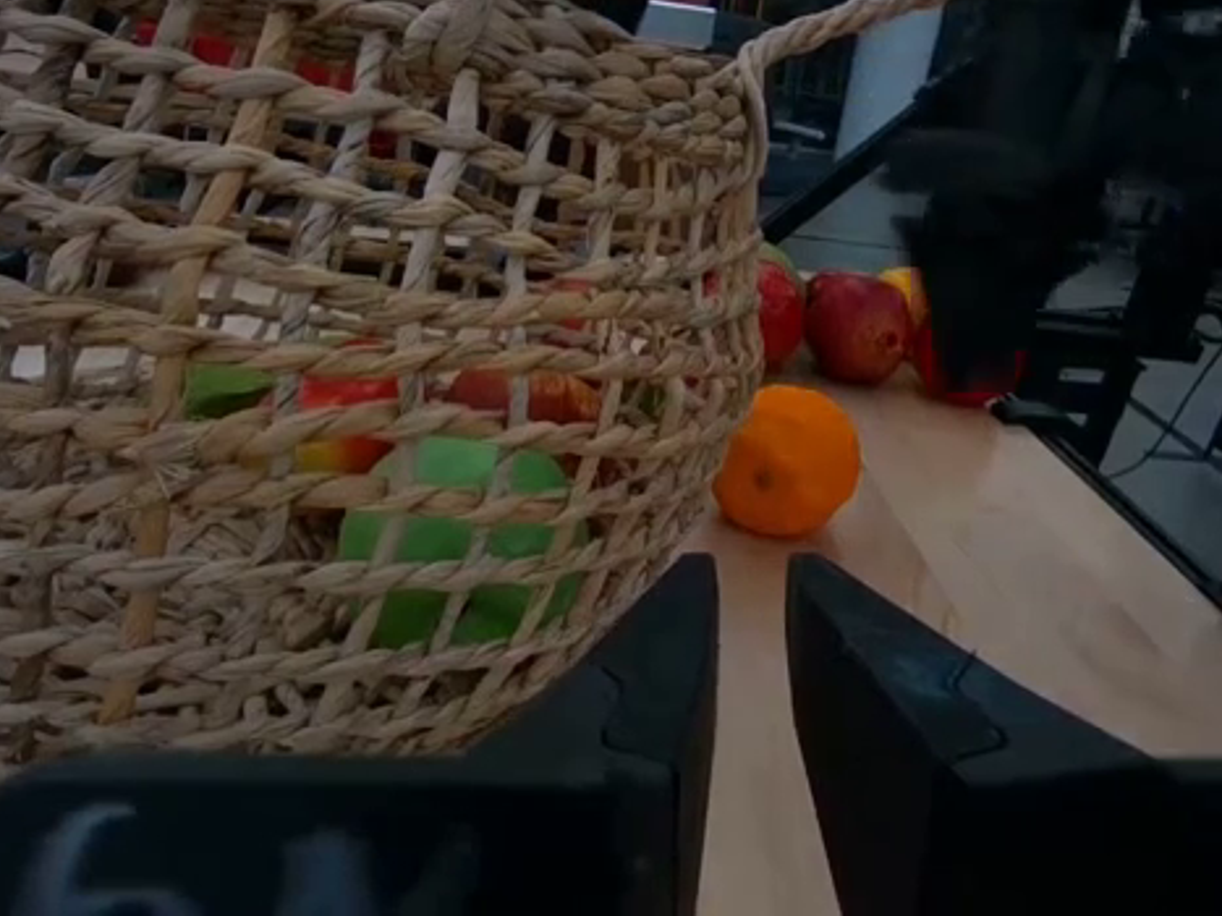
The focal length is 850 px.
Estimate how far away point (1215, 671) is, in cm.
37.2
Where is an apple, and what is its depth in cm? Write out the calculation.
Position in the image: (856, 317)
Edge pixels: (859, 276), (859, 383)
Apparent span = 383 - 276 = 107 px
True span ≈ 8.3 cm
Distance from the camera = focal length * true span / apparent span = 850 * 8.3 / 107 = 65.9 cm
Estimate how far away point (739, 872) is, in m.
0.256
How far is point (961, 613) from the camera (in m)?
0.392
